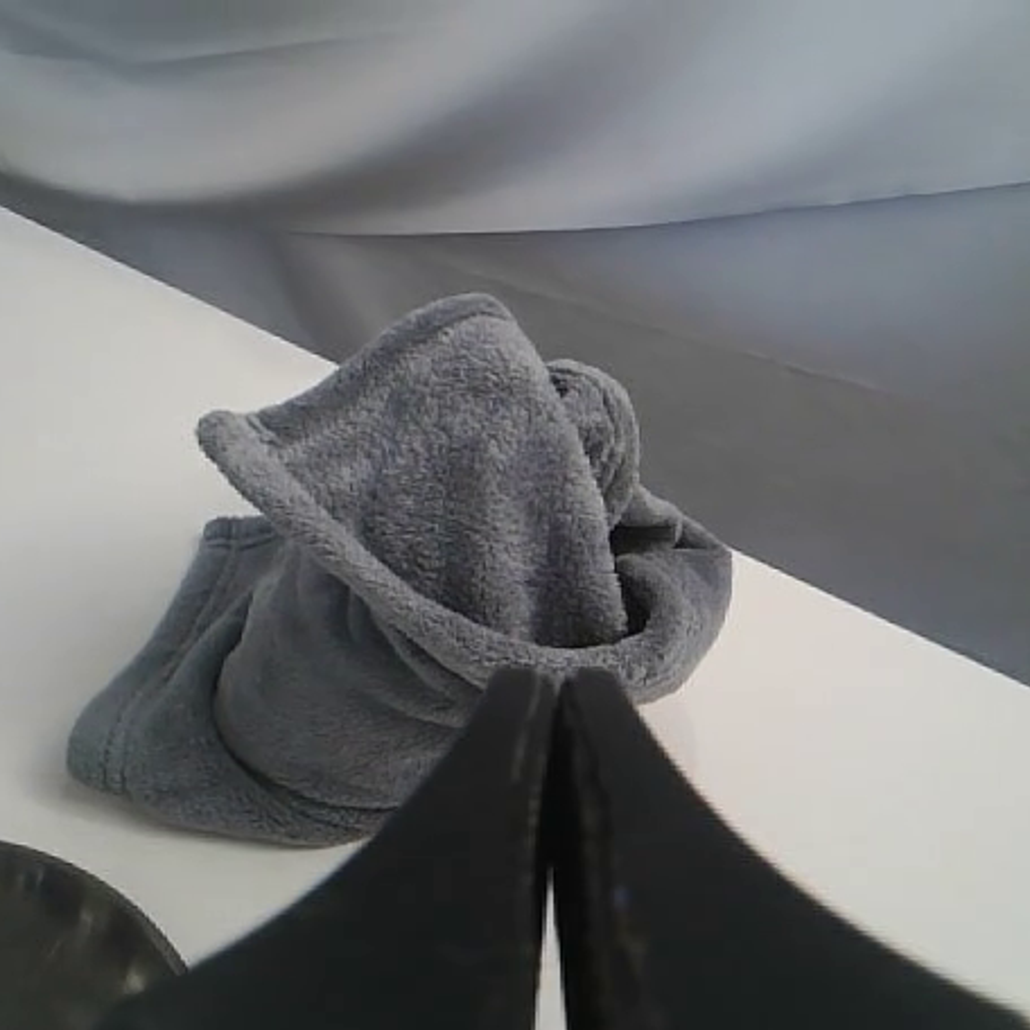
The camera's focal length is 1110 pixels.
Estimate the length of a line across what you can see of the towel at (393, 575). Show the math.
Actual size ≈ 24.3 cm
Endpoints: (71, 737), (641, 452)
Size in the image = √((641 − 71)² + (737 − 452)²) = 637 px
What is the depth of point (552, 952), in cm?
38.9
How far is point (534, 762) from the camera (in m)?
0.094
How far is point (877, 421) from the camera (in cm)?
98.1
